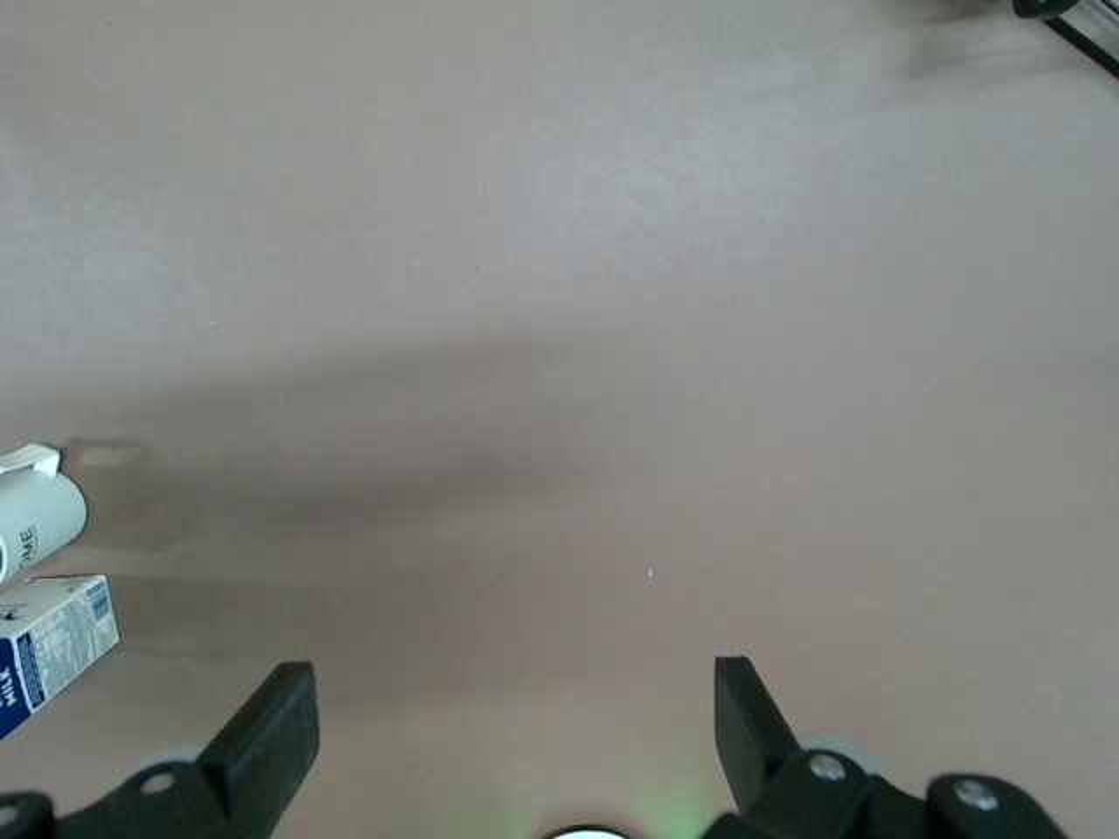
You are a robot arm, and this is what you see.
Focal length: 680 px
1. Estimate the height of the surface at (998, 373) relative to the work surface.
Approximately 0.0 centimeters.
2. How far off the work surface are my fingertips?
Approximately 42.2 centimeters.
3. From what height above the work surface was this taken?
Approximately 56.6 centimeters.
